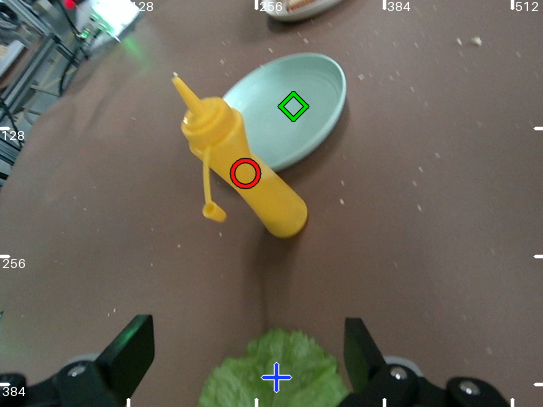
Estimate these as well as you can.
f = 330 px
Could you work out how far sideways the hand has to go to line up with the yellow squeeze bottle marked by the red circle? Close to 1.1 cm left.
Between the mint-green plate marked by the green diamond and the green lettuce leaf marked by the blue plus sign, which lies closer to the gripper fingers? The nearer one: the green lettuce leaf.
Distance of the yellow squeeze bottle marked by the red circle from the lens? Somewhere near 26.6 cm.
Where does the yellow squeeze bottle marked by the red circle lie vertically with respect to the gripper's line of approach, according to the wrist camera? Go 7.2 cm up.
